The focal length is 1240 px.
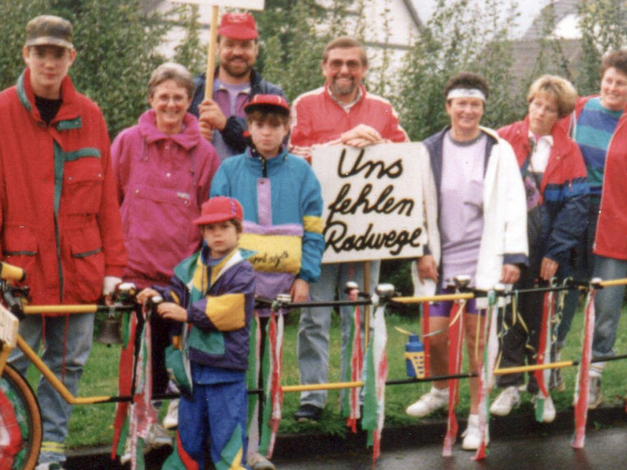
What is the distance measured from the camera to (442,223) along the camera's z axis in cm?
776

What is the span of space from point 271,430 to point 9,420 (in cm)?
160

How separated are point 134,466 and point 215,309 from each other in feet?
3.12

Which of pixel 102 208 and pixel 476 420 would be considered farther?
pixel 476 420

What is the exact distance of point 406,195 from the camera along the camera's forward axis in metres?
7.55

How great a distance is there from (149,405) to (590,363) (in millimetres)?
2953

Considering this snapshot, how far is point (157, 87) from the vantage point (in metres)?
6.60

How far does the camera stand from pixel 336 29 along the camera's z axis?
42.1 ft

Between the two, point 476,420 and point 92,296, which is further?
point 476,420

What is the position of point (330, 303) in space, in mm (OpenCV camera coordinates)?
(90, 375, 6773)

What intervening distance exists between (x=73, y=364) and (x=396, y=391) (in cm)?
299

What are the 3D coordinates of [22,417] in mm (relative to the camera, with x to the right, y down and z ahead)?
(-1362, 855, 5776)

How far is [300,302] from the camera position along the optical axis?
6.66 meters

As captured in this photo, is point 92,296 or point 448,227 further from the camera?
point 448,227

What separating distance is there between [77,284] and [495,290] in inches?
93.2

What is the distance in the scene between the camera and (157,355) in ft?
21.1

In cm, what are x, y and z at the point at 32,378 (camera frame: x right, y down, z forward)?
(-138, 71, 606)

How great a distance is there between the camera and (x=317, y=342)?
7.43m

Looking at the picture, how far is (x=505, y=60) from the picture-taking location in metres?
12.8

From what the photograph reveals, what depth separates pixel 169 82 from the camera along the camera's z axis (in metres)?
6.57

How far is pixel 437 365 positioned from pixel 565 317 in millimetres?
1389
